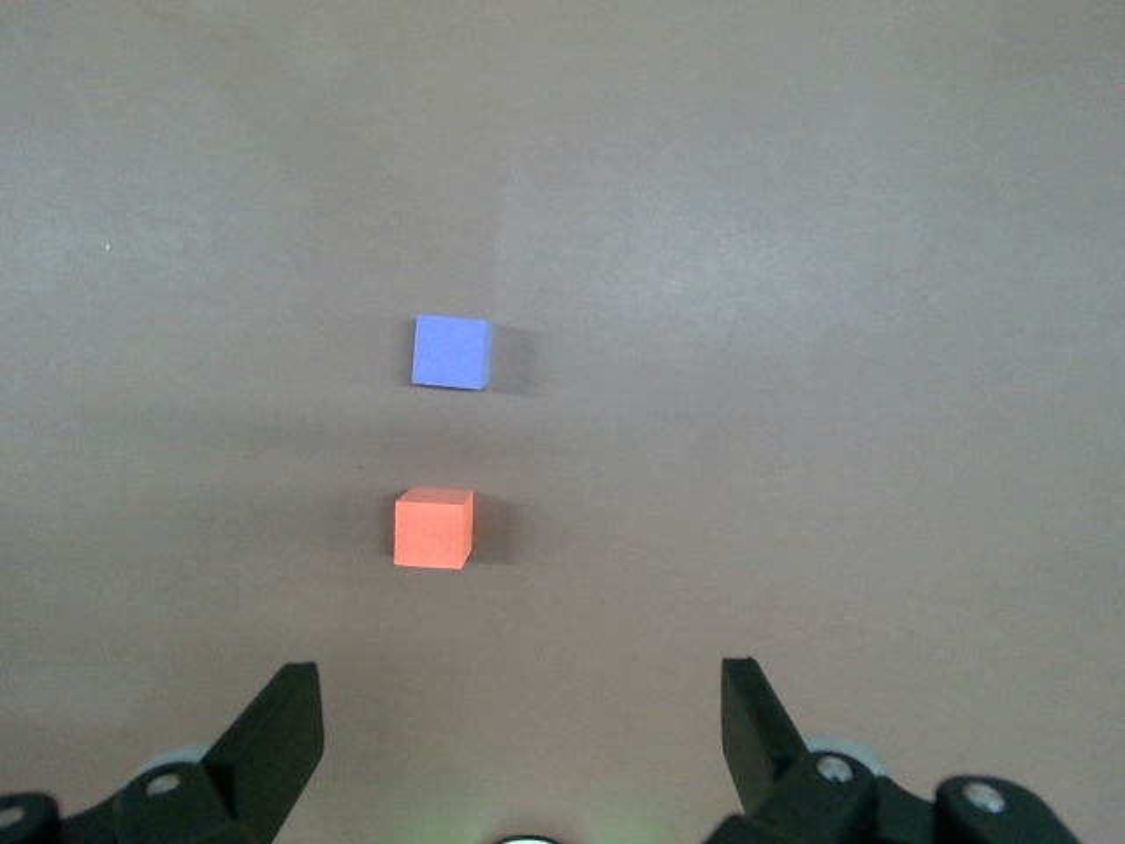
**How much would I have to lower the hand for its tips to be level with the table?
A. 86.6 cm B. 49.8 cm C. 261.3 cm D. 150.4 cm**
B. 49.8 cm

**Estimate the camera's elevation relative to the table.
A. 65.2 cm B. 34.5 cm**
A. 65.2 cm

